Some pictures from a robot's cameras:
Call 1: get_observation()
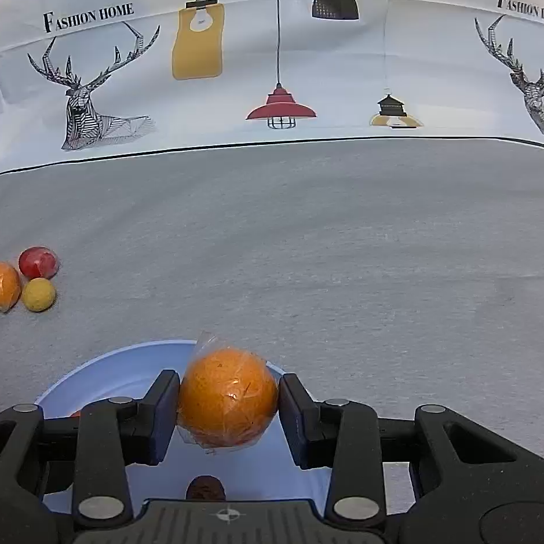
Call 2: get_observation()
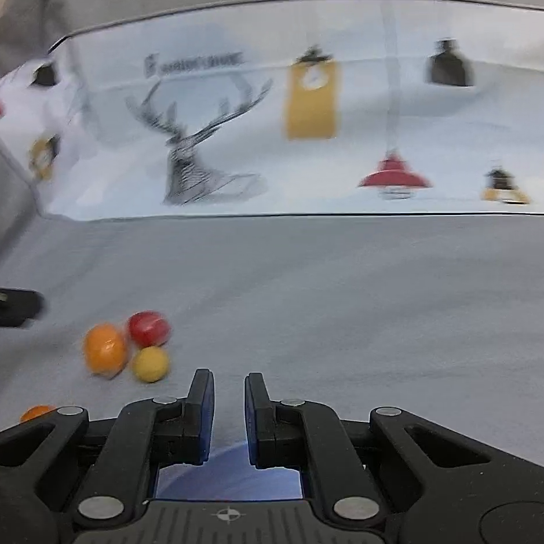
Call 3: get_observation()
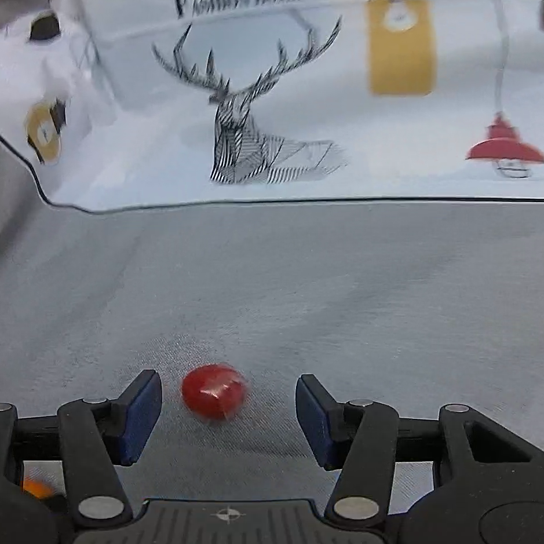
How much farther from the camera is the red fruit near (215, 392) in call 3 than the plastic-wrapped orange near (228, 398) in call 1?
0.090 metres
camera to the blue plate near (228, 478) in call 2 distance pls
about 0.234 metres
